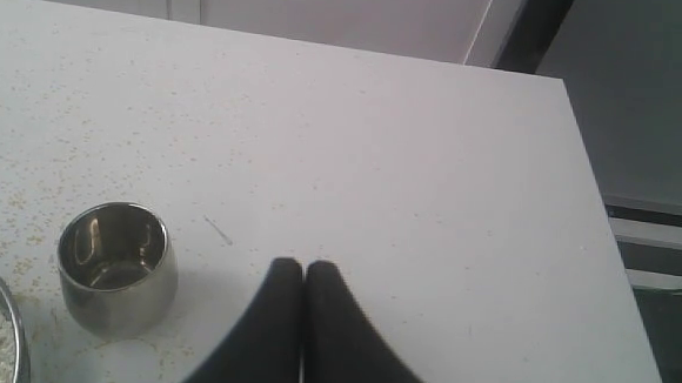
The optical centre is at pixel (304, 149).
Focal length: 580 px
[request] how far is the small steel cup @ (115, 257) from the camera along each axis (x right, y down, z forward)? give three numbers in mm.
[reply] -135, 78, 417
